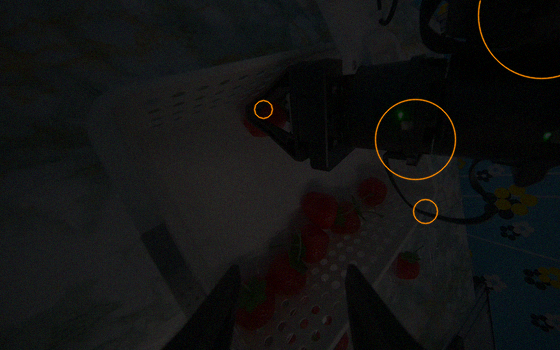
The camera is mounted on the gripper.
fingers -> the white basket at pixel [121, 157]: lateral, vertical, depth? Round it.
left by 8 cm, then up by 5 cm, then forward by 2 cm
